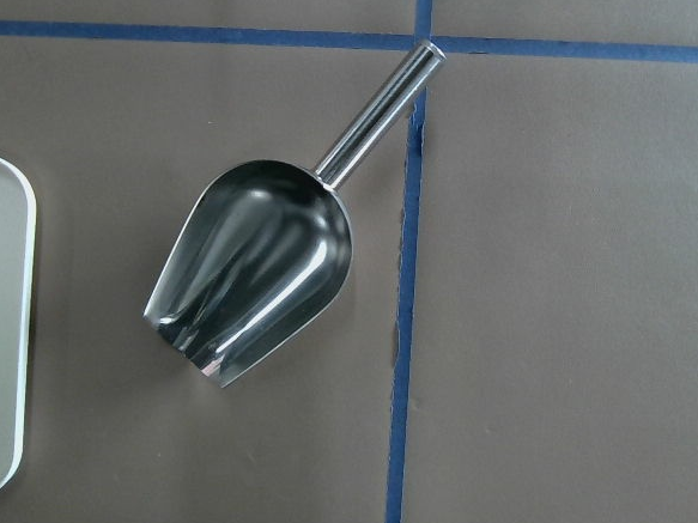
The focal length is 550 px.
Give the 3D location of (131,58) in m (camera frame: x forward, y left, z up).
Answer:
(0.373, 0.147, 0.137)

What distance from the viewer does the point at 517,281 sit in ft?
1.185

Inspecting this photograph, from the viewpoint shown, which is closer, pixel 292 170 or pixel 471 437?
pixel 292 170

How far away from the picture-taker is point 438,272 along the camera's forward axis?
0.364 meters

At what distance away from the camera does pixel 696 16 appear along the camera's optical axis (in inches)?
13.76

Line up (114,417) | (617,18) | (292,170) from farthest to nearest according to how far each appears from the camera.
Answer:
(114,417) → (617,18) → (292,170)

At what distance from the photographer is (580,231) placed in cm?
35.8

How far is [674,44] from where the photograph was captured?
35.1 centimetres

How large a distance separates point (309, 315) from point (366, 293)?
1.85 inches

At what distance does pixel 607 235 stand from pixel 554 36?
0.134 m

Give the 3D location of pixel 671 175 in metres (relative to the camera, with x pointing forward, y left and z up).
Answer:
(0.353, -0.210, 0.056)

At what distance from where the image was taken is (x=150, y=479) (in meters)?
0.381

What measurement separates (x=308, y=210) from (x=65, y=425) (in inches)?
8.94

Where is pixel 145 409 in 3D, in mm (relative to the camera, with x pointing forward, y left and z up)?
(380, 138, -101)

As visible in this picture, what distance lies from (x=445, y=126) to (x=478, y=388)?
0.573 feet

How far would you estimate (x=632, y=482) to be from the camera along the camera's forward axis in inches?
14.19

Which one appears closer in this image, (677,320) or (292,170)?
(292,170)

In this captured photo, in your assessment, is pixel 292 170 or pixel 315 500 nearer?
pixel 292 170

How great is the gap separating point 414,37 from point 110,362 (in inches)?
11.75

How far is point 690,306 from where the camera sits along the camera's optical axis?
35.5 centimetres

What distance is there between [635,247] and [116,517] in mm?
392

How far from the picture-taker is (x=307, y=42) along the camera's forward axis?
1.197ft

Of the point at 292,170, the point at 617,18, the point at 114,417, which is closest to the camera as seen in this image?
the point at 292,170
